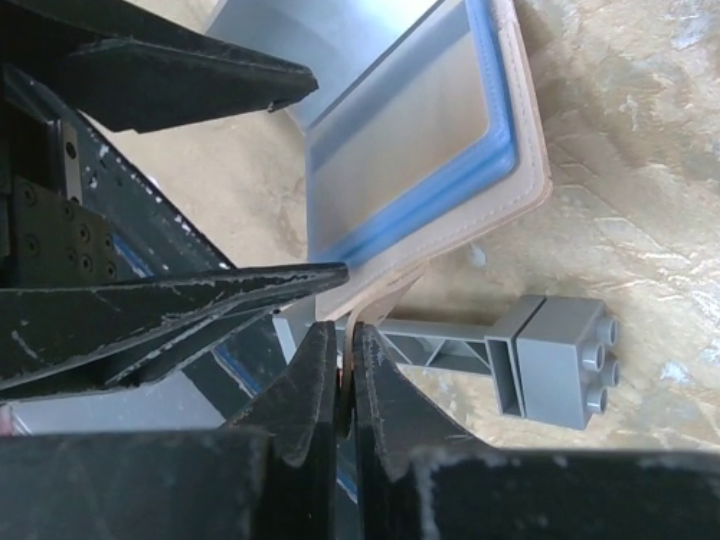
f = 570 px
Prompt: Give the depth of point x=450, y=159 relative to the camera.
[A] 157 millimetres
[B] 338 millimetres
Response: [A] 157 millimetres

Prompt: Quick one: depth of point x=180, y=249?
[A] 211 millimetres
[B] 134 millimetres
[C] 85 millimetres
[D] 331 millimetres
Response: [D] 331 millimetres

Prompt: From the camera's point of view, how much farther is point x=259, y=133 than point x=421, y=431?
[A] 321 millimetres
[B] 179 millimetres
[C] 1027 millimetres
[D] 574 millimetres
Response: [B] 179 millimetres

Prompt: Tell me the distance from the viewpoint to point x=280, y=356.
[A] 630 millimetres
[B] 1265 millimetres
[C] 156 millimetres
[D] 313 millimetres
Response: [D] 313 millimetres

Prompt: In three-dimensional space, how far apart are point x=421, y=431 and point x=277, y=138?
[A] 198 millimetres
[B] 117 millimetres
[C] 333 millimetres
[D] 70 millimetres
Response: [A] 198 millimetres

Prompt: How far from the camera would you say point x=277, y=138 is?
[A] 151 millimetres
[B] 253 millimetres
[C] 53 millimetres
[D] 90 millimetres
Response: [B] 253 millimetres

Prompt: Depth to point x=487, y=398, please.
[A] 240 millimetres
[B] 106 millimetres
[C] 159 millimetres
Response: [A] 240 millimetres

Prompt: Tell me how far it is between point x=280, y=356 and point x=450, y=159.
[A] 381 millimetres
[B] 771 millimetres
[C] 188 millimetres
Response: [C] 188 millimetres

